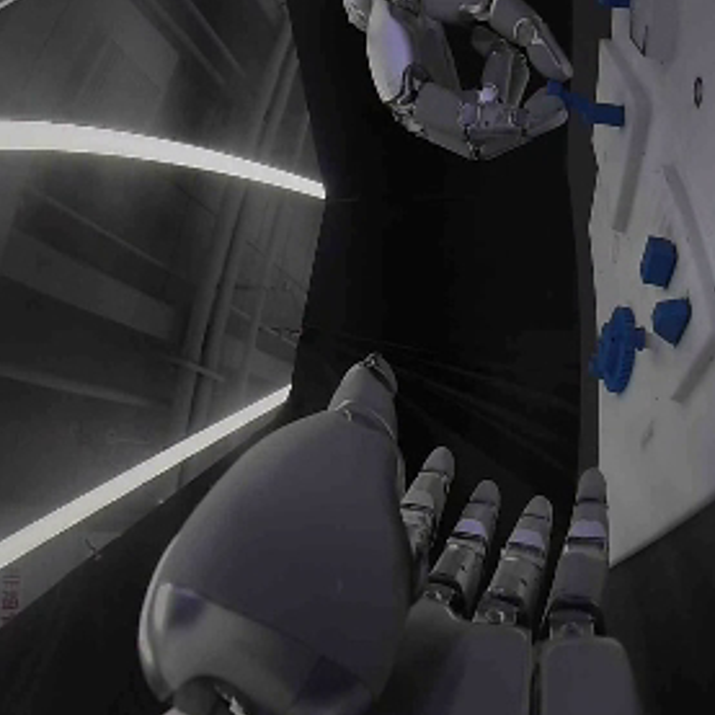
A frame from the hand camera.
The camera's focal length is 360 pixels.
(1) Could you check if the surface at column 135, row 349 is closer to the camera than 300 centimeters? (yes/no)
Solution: yes
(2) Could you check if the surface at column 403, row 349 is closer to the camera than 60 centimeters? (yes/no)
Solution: no
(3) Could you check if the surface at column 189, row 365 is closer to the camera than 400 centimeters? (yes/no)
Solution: yes
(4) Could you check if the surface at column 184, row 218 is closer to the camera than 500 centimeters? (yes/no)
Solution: yes
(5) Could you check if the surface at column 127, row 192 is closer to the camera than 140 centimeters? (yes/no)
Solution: no
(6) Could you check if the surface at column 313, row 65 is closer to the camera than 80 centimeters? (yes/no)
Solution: no
